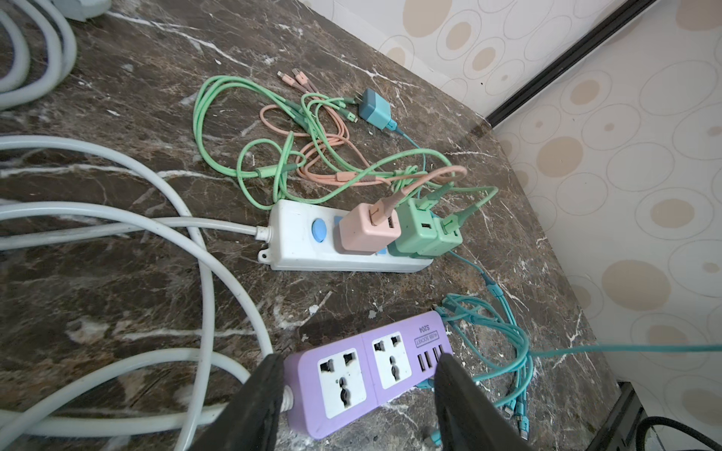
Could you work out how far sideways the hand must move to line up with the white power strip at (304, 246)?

4.1 centimetres to the left

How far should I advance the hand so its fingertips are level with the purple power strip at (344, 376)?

5.5 centimetres

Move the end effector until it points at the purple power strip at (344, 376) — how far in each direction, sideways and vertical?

0.8 centimetres to the left, 8.4 centimetres down

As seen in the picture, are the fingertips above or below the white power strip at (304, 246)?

below

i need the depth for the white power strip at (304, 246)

20.6 centimetres

